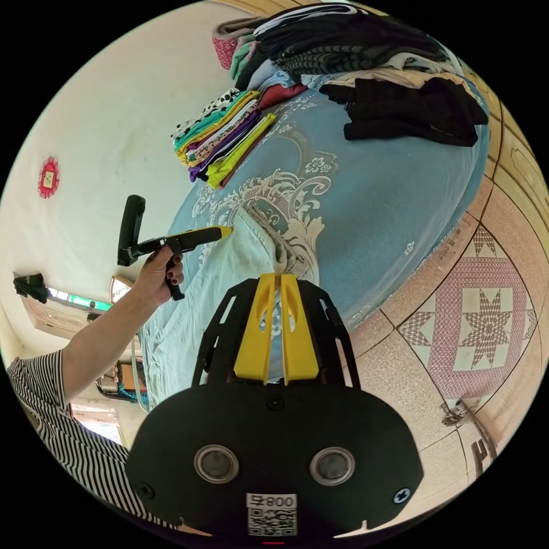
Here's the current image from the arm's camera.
**Checking: how far is the spot at pixel (316, 273) from my camera right now, in inches? Roughly is fine. Tell me briefly.**
It's 9 in away.

**Depth of the spot at pixel (401, 337) minus depth of the spot at pixel (217, 139), in inches? Roughly is fine. Tell me briefly.**
It's 7 in deeper.

**Checking: how far is the spot at pixel (412, 297) from my camera right now, in inches? Roughly is fine. Tell me briefly.**
It's 22 in away.

**how far between the spot at pixel (412, 297) and the spot at pixel (316, 273)
(Unit: inches) Roughly is fine. Tell me briefly.**
About 25 in apart.

